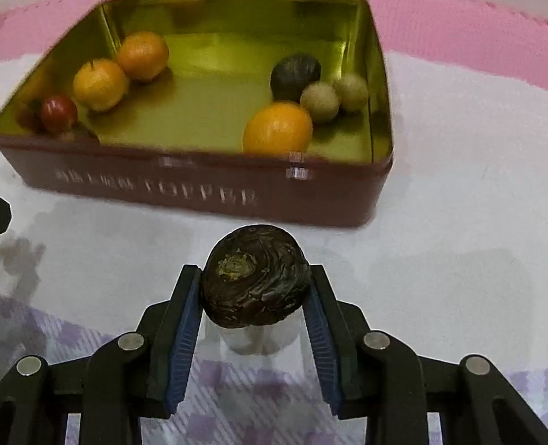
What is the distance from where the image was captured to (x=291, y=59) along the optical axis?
0.705 feet

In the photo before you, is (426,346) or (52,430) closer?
(52,430)

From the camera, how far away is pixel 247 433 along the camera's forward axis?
0.432 feet

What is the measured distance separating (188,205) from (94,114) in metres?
0.12

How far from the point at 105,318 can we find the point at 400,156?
0.19 m

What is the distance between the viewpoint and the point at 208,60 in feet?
0.84

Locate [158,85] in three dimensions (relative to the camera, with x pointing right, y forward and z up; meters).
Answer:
(-0.088, 0.243, 0.104)

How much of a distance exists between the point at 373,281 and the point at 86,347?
0.15 metres

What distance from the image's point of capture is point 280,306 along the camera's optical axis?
10.6 centimetres

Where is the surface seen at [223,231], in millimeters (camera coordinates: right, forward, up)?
(-26, 181, -5)

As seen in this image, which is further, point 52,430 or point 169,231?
point 169,231

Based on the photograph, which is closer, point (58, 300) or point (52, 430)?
point (52, 430)

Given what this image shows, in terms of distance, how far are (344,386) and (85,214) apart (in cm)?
17.7

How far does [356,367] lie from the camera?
0.252 ft

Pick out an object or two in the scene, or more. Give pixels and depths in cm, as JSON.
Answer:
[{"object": "cloth", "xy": [509, 271], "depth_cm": 16.4}, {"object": "dark wrinkled fruit", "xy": [256, 285], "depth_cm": 10.5}, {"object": "tin", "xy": [198, 192], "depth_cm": 16.8}]

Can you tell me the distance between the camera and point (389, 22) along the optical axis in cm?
28.4

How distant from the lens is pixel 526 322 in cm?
14.8

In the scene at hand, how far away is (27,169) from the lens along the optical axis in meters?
0.18
